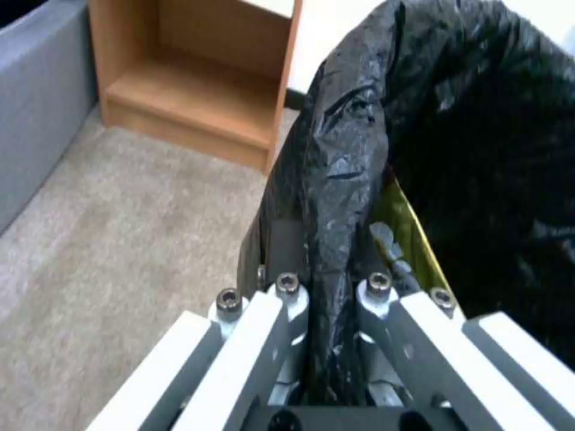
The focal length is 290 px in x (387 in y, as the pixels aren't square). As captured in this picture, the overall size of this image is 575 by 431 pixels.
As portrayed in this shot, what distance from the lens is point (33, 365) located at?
359 millimetres

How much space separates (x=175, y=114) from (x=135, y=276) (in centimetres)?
30.4

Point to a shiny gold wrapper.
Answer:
[410,239]

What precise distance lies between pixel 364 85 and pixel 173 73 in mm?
752

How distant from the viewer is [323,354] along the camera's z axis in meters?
0.087

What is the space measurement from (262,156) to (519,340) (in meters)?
0.644

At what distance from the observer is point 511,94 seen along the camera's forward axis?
0.179 m

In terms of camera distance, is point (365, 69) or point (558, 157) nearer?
point (365, 69)

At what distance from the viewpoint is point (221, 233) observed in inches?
22.30

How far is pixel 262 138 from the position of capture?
0.674 m

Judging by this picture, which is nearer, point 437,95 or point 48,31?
point 437,95

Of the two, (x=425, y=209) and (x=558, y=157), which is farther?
(x=425, y=209)

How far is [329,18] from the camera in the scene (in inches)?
32.97

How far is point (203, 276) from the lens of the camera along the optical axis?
1.642 feet

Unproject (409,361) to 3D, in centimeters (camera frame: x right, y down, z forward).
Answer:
(3.2, 2.9, 7.7)

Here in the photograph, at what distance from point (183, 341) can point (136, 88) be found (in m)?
0.719

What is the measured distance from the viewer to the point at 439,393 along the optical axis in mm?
67

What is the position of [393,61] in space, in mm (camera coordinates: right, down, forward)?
(56, -60, 155)
